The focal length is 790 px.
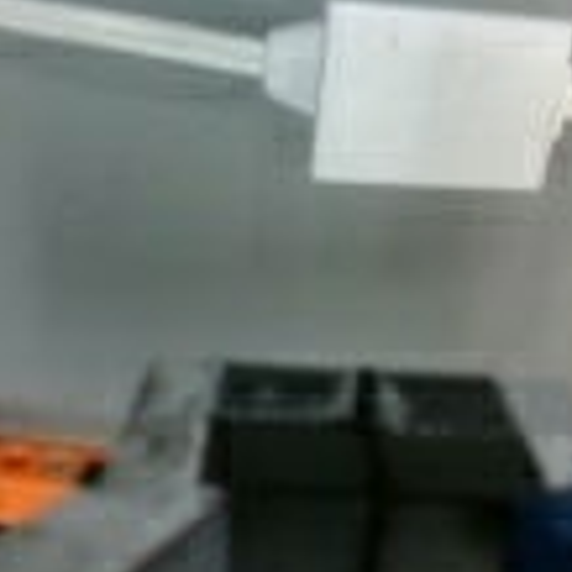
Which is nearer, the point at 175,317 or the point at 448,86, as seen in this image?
the point at 448,86

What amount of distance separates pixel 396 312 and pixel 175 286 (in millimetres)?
51

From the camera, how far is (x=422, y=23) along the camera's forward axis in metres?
0.135

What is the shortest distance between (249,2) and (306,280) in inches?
2.36

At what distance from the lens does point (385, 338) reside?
0.185 metres

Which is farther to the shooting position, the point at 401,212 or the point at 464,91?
the point at 401,212

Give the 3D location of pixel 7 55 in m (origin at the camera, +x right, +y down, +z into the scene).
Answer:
(-0.057, -0.047, 0.170)

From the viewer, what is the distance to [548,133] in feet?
0.474

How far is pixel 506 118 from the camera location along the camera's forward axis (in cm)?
14.0

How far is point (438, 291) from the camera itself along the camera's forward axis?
18.0 centimetres

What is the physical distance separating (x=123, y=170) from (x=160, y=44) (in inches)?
1.25

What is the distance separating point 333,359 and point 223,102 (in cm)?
6.4

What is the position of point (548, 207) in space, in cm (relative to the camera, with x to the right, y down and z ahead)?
(5.7, -1.7, 17.2)

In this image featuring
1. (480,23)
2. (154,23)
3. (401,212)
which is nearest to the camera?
(480,23)

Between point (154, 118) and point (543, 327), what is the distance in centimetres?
9.8

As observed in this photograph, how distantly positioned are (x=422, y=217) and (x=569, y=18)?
48 mm

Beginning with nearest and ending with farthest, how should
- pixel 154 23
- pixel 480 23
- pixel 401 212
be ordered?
1. pixel 480 23
2. pixel 154 23
3. pixel 401 212

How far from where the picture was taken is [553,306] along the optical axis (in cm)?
17.9

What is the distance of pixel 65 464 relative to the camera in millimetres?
200

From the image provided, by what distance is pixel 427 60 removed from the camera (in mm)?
137

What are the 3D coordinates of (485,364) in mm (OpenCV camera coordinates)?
(47, 19, 186)

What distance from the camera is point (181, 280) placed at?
0.184 m
